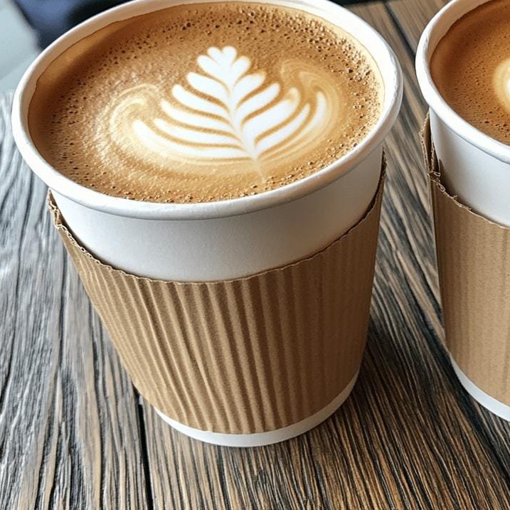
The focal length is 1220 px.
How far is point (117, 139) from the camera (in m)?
0.298
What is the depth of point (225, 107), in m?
0.308
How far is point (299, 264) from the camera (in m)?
0.287
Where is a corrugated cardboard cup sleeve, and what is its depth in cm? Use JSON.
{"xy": [240, 333], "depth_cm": 29.8}
